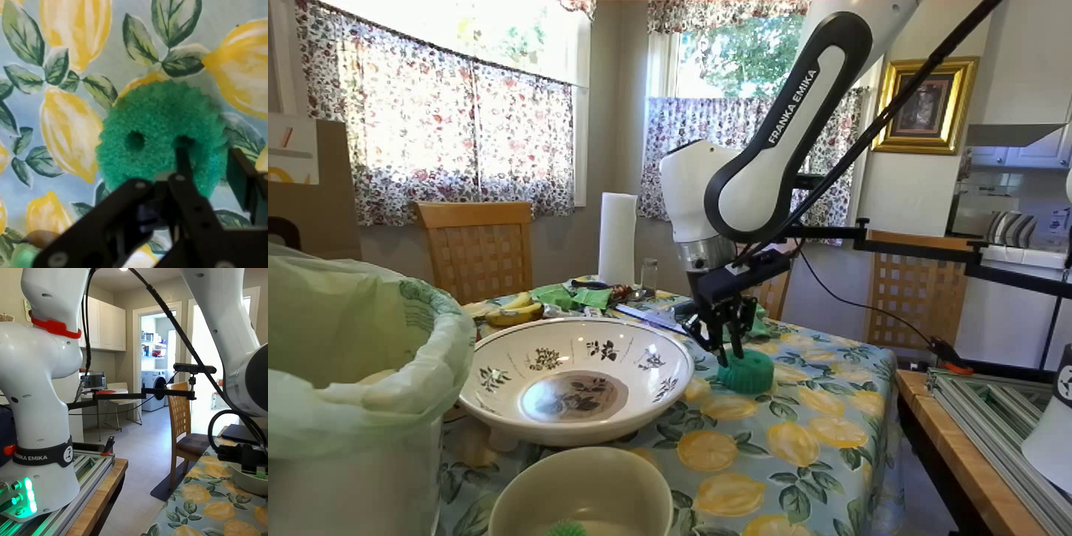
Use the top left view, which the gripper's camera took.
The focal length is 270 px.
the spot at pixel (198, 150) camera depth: 18.0 centimeters
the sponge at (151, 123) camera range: 18.5 centimeters
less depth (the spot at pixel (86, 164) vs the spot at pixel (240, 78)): the spot at pixel (240, 78)
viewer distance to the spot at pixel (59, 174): 27.9 centimeters
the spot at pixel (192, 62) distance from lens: 19.9 centimeters
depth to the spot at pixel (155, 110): 18.2 centimeters
